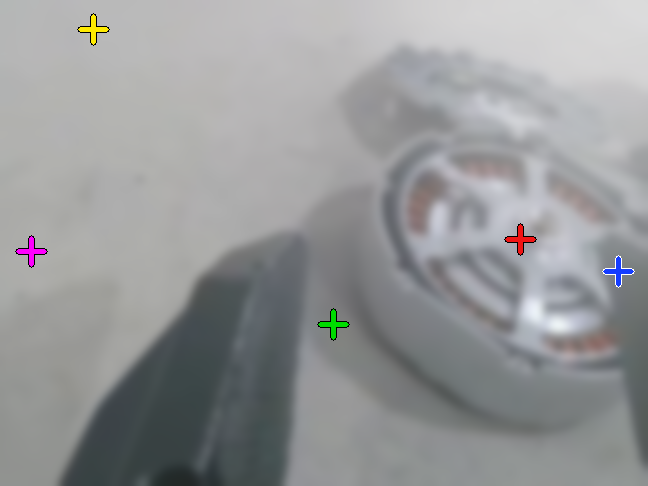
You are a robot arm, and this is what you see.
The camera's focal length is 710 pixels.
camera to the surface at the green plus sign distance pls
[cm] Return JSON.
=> {"estimate_cm": 16.3}
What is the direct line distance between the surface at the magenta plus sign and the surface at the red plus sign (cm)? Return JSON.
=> {"estimate_cm": 11.1}
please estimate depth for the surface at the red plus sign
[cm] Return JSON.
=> {"estimate_cm": 16.1}
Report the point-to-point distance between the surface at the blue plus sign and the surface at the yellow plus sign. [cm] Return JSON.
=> {"estimate_cm": 18.3}
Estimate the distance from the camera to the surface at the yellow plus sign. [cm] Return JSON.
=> {"estimate_cm": 22.3}
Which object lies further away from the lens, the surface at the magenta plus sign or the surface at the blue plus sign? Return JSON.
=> {"estimate": "surface at the magenta plus sign"}
